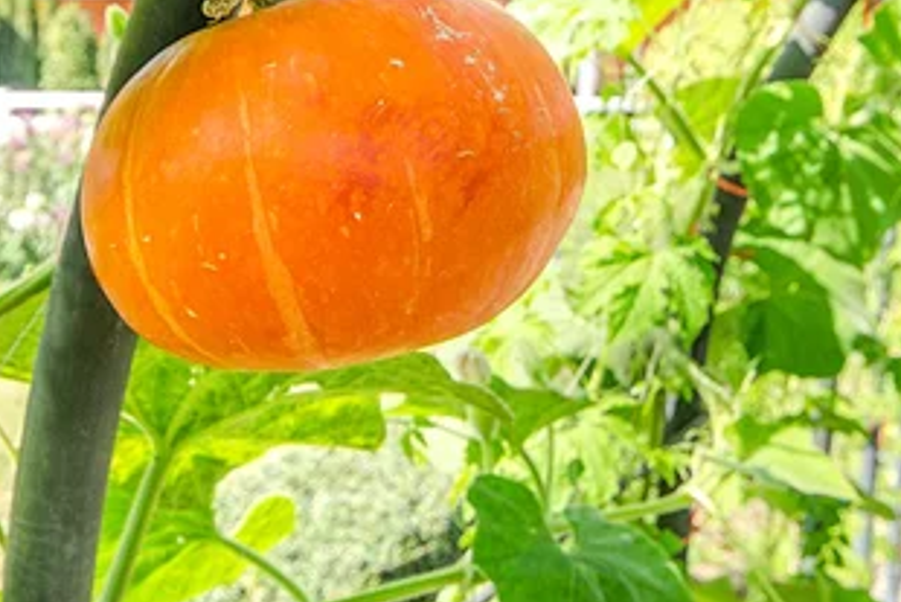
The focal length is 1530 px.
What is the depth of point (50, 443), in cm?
51.9
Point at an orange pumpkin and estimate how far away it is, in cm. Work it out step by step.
Location: (332, 175)
Edges: (88, 245), (576, 111)
Size in pixels = √((576 - 88)² + (245 - 111)²) = 506 px
Actual size ≈ 16.3 cm
Depth = focal length × actual size / size in pixels = 1530 × 16.3 / 506 = 49.3 cm
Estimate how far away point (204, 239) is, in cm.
48.5
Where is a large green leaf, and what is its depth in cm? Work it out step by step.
Location: (239, 440)
Edges: (106, 522), (530, 399)
Size in pixels = √((530 - 106)² + (522 - 399)²) = 441 px
Actual size ≈ 21.5 cm
Depth = focal length × actual size / size in pixels = 1530 × 21.5 / 441 = 74.6 cm
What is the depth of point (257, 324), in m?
0.500
